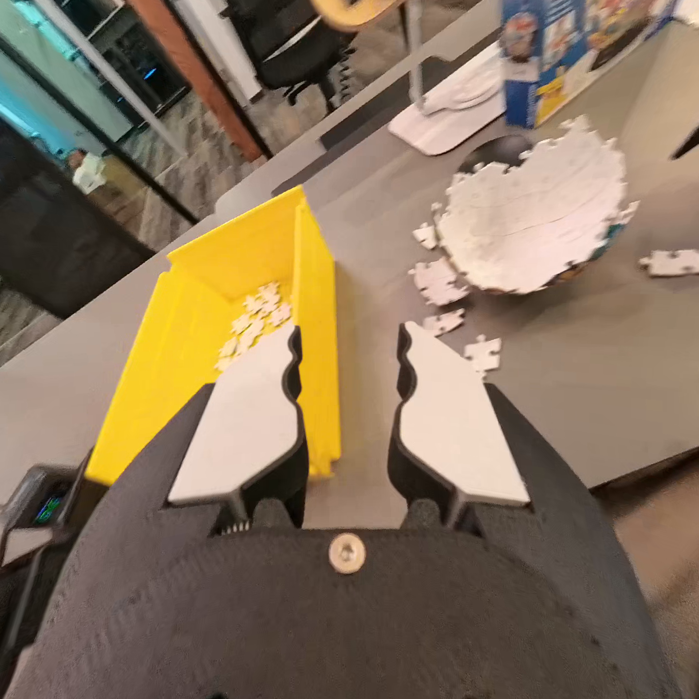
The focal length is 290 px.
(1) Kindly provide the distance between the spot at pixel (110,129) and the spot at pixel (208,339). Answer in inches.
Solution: 255.1
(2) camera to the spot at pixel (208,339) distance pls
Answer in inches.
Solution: 15.6
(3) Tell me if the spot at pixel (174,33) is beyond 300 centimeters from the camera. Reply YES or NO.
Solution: NO
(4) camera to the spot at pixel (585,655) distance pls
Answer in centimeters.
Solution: 3.9
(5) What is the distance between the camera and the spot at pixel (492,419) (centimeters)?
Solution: 7.8
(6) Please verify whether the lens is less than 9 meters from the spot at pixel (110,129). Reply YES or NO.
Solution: YES
